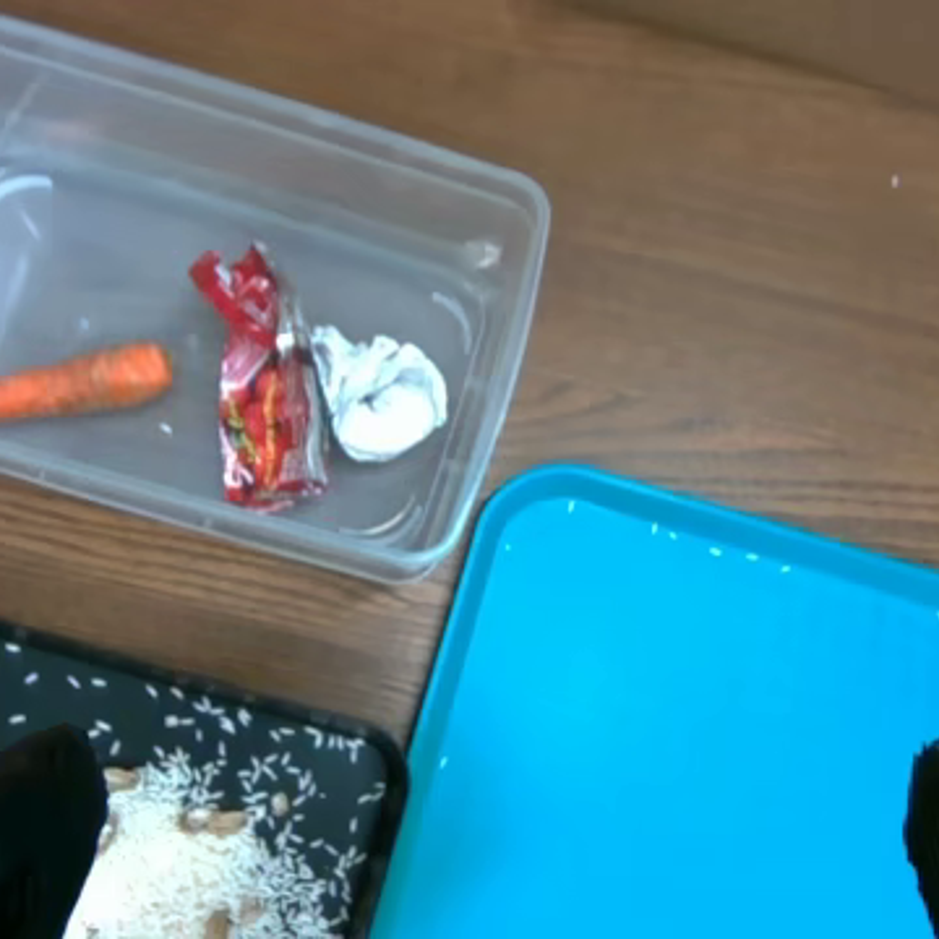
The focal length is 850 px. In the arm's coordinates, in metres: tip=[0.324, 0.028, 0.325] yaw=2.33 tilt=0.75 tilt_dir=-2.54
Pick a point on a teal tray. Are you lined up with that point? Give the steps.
Teal tray: pixel (705, 674)
Where the gripper would land if it went straight down: (408, 731)
Offset right in the image ~ 0.151 m
Offset up in the image ~ 0.028 m
Image right, in the arm's axes = (cos(yaw), sin(yaw)) = (cos(2.33), sin(2.33)) = (-0.688, 0.725)
Image up, in the arm's axes = (-sin(yaw), cos(yaw)) = (-0.725, -0.688)
Move = offset right * image right + offset up * image up = 0.151 * (-0.688, 0.725) + 0.028 * (-0.725, -0.688) = (-0.124, 0.090) m
Goal = tip + move = (0.324, 0.028) + (-0.124, 0.090) = (0.200, 0.118) m
Distance to move = sqrt((-0.124)**2 + 0.090**2) = 0.153 m
Lined up (within 0.02 m)? 0.153 >= 0.02, so no
